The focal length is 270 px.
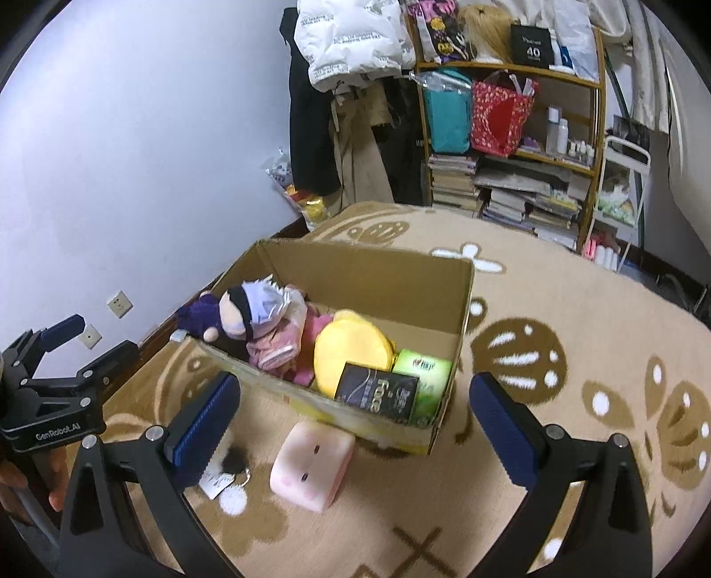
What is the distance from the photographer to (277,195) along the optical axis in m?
1.212

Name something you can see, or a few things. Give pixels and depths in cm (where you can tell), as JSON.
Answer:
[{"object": "glossy black tissue pack", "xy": [377, 394], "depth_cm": 20.9}, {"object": "green tissue pack", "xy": [423, 378]}, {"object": "squishy pink block-shaped plush", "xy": [313, 465], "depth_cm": 18.3}]

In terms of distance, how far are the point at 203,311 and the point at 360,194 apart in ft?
3.413

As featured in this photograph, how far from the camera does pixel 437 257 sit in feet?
0.746

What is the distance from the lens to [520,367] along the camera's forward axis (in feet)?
0.821

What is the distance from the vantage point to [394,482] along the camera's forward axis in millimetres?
204

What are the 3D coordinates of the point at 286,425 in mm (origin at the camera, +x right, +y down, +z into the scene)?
(-73, 138, 262)

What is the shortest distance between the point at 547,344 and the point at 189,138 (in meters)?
1.214

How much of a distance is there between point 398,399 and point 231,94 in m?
1.221

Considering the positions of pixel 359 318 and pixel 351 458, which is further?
pixel 359 318

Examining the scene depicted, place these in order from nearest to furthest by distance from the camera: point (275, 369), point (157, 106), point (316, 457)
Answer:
point (316, 457) < point (275, 369) < point (157, 106)

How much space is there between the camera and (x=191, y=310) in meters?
0.220

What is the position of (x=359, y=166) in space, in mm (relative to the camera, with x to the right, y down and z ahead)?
(20, -531, 1052)

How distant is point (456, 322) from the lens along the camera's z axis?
0.277 metres

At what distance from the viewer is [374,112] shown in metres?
0.904

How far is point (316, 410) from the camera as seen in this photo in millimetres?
209

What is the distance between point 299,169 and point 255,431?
100.7cm

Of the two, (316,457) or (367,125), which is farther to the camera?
(367,125)
